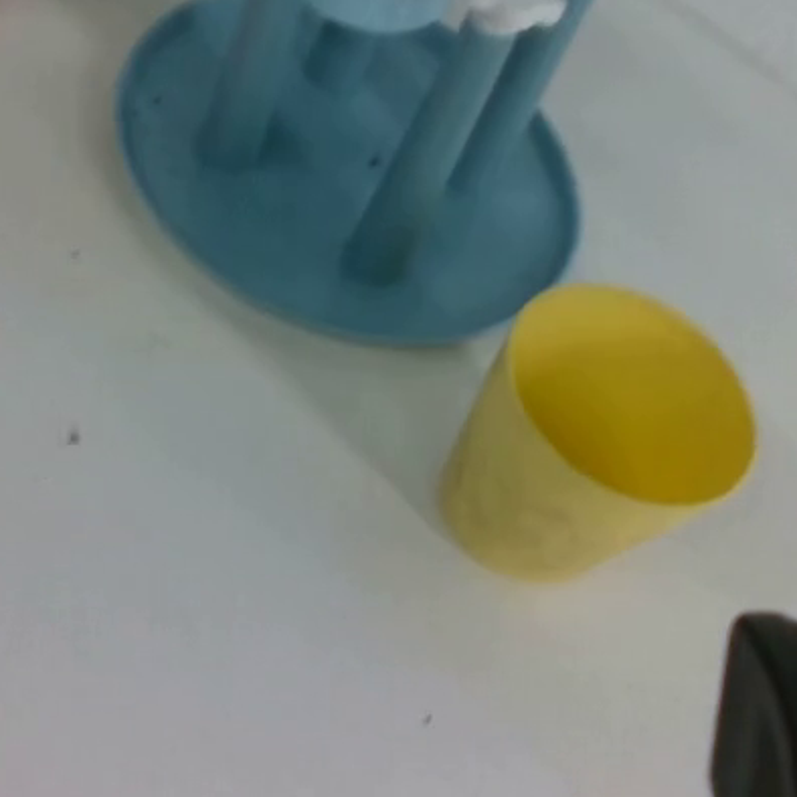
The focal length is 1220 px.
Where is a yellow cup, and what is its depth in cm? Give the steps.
Position in the image: (609, 427)
Edge pixels: (539, 580), (673, 312)
Size in the image = √((673 - 539)² + (580 - 312)²) = 300 px
Physical size ≈ 9.6 cm
Distance from the camera = focal length × physical size / size in the image = 1220 × 9.6 / 300 = 39.0 cm
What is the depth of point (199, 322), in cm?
43.0
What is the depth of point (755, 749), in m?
0.105
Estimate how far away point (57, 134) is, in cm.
45.9
